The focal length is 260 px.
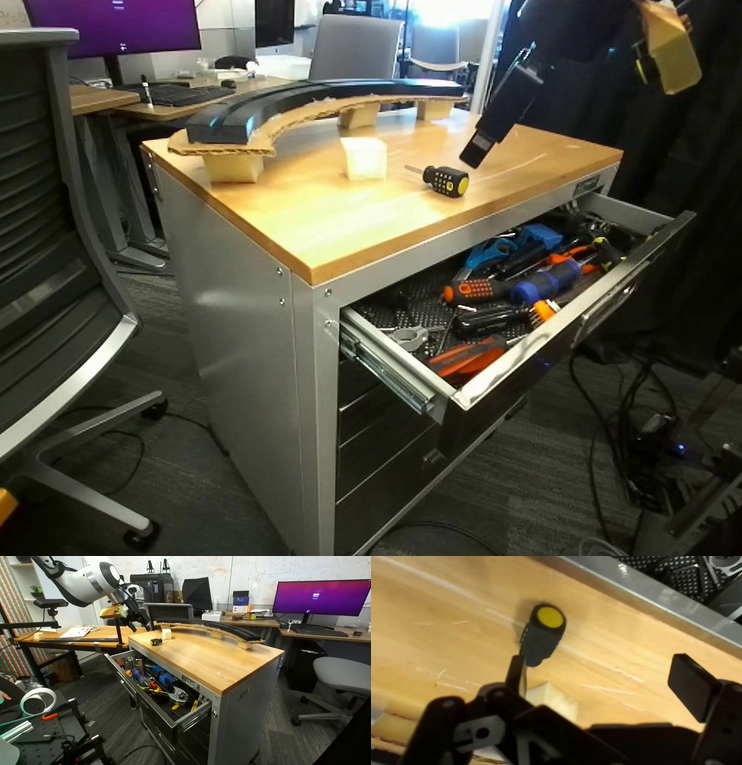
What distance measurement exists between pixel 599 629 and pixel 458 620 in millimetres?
139

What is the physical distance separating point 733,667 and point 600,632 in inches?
5.45

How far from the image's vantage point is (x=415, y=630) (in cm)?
27.7

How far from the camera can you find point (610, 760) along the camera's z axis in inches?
2.80

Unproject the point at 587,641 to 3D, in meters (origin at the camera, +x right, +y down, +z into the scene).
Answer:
(0.030, -0.018, 0.252)

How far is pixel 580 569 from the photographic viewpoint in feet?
0.70

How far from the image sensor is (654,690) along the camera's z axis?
293mm

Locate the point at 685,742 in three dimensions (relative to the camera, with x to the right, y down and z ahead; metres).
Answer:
(0.043, 0.027, 0.087)

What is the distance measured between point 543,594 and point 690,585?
20.5 centimetres

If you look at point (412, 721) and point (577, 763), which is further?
point (412, 721)

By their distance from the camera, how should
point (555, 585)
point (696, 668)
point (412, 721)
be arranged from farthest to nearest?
point (412, 721)
point (555, 585)
point (696, 668)

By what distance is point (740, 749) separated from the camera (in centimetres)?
7.4

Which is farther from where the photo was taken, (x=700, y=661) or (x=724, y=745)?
(x=700, y=661)

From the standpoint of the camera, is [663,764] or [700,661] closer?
[663,764]

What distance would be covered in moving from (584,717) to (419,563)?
0.848ft

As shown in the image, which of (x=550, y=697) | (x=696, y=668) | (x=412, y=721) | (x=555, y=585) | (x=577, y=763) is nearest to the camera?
(x=577, y=763)

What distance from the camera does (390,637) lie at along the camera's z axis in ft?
0.96

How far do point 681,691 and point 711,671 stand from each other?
14.5 cm

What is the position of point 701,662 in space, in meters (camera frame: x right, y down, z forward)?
(0.142, 0.002, 0.256)

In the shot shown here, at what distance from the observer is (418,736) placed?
87 mm

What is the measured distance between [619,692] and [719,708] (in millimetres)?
211

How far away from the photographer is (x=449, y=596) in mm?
238

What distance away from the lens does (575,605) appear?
22.4 centimetres
